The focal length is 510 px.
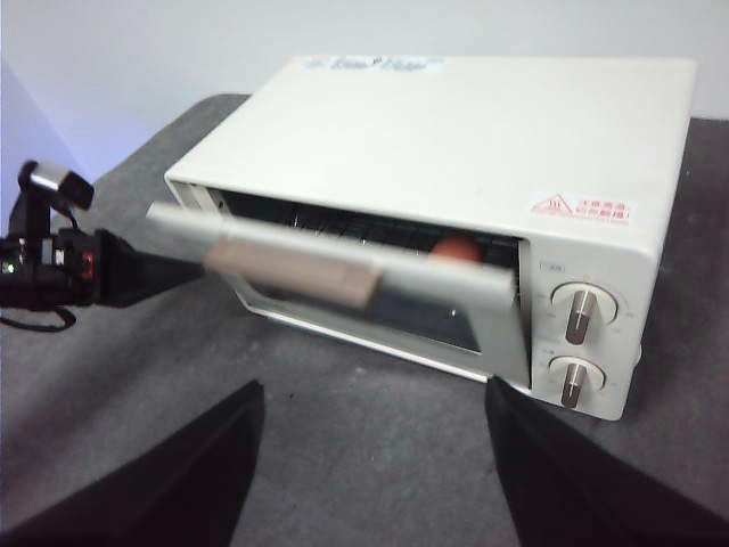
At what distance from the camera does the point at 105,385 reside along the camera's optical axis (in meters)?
0.545

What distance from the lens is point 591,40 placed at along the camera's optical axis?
62.9 cm

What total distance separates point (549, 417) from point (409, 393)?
371 millimetres

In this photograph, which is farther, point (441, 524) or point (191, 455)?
point (441, 524)

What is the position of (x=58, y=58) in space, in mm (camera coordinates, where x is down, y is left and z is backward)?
(-434, 640, -1046)

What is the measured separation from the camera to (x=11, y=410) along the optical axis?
548mm

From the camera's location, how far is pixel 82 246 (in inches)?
16.57

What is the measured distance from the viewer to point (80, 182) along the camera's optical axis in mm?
442

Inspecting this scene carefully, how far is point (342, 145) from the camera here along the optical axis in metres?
0.390

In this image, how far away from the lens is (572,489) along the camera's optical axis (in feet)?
0.259

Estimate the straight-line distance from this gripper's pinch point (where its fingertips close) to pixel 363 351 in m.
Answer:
0.385

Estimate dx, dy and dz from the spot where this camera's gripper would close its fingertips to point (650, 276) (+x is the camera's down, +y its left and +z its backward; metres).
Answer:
(-0.027, -0.143, -0.145)

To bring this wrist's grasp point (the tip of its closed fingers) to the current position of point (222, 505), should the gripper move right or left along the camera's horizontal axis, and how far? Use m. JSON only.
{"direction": "left", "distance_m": 0.029}

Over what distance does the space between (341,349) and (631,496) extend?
0.448 meters

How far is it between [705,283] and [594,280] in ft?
0.868

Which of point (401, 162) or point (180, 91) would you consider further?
point (180, 91)

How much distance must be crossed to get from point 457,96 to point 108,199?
0.634 metres

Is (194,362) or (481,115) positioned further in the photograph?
(194,362)

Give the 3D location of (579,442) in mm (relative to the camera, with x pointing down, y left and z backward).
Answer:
(29, -35, -89)

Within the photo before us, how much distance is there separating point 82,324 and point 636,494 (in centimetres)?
67.2

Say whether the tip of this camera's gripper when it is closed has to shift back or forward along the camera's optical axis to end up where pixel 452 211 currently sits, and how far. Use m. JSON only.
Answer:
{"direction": "forward", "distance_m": 0.186}

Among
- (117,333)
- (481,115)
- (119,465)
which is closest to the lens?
(481,115)

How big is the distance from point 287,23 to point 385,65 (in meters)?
0.424

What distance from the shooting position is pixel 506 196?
30.8 centimetres

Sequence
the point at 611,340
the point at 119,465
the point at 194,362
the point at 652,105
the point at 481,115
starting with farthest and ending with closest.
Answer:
1. the point at 194,362
2. the point at 119,465
3. the point at 481,115
4. the point at 652,105
5. the point at 611,340

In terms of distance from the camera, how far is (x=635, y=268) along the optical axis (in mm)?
269

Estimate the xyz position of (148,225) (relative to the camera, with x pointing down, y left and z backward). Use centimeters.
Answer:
(-6.8, 32.4, -74.3)
